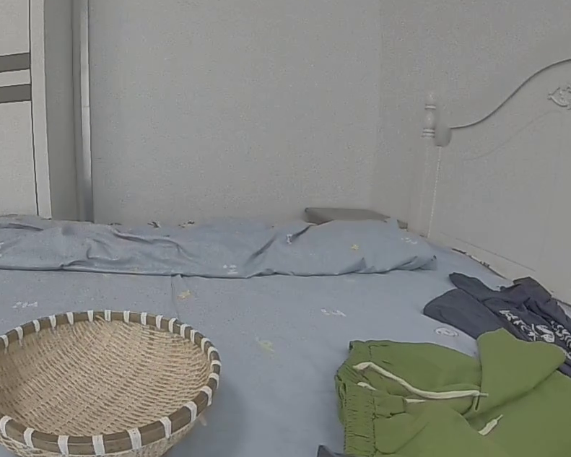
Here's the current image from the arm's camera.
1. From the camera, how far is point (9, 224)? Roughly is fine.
930 mm
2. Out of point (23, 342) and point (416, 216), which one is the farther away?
point (416, 216)
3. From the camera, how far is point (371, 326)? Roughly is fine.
719 mm
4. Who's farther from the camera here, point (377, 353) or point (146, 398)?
point (377, 353)
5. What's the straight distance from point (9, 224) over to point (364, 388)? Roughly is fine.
1074 mm
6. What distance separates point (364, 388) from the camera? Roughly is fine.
423 mm
